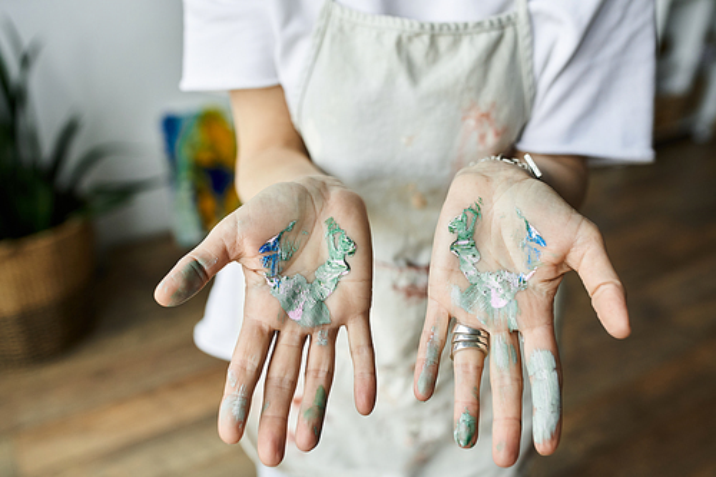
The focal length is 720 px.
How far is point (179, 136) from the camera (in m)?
1.28
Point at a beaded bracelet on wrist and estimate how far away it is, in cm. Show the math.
Location: (514, 162)
Endpoints: (470, 162), (539, 168)
Span in the image = √((539 - 470)² + (168 - 162)²) = 69 px
True span ≈ 4.9 cm
Depth = focal length · true span / span in the image = 720 · 4.9 / 69 = 51.1 cm
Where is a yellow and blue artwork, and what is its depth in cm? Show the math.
Location: (201, 171)
Endpoints: (195, 244), (202, 109)
Span in the image = √((202 - 195)² + (244 - 109)²) = 135 px
True span ≈ 24.5 cm
Depth = focal length · true span / span in the image = 720 · 24.5 / 135 = 130.7 cm
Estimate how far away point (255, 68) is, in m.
0.54
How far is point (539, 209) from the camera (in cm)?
45.9
